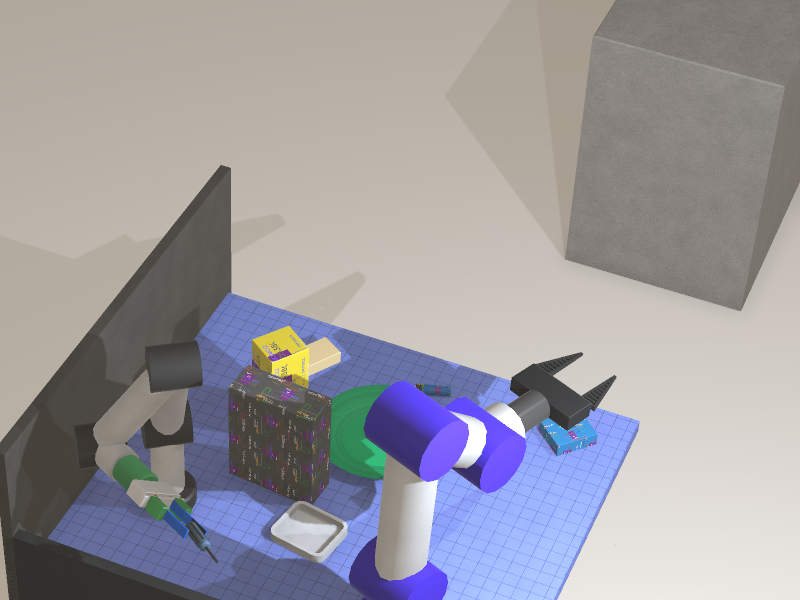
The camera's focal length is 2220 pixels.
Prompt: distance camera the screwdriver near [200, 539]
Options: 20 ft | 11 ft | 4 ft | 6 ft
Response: 11 ft

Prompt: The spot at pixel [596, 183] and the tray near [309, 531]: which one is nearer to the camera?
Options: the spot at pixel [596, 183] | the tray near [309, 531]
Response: the tray near [309, 531]

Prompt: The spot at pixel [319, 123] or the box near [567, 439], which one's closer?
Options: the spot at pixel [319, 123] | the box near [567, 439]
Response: the box near [567, 439]

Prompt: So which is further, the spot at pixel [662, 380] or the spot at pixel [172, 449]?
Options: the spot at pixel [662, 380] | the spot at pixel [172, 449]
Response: the spot at pixel [662, 380]

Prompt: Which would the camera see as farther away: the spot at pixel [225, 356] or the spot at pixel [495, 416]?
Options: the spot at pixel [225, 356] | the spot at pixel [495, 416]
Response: the spot at pixel [225, 356]

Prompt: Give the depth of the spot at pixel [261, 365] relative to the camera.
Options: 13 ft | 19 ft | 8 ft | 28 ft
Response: 13 ft

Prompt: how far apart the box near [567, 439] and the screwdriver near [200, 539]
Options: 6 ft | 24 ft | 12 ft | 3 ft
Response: 3 ft

